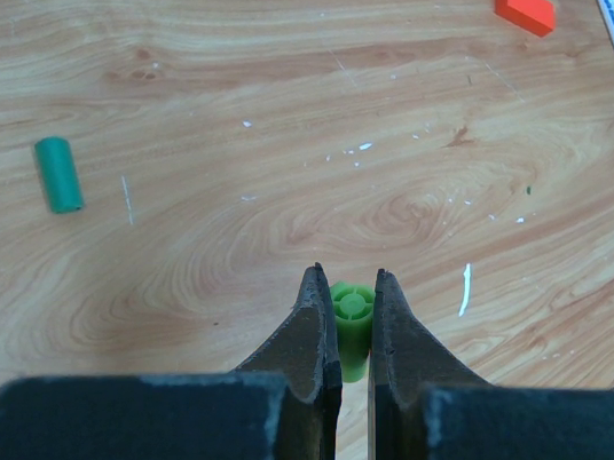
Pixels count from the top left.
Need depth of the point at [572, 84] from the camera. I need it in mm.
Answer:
Roughly 378 mm.
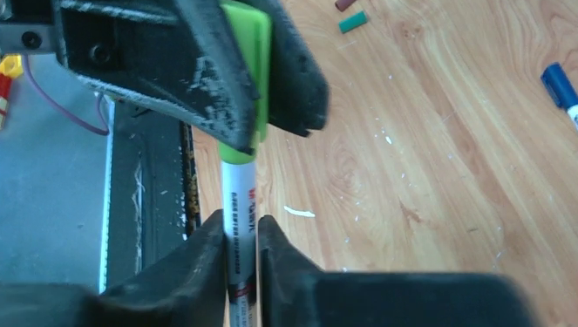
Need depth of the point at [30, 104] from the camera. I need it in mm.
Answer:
Roughly 690 mm.
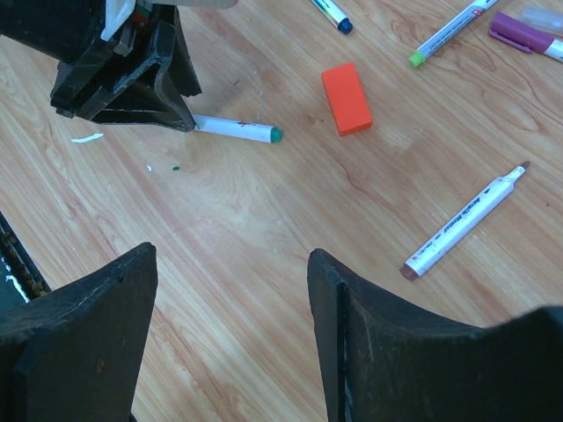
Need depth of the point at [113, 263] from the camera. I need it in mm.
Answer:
Roughly 118 mm.
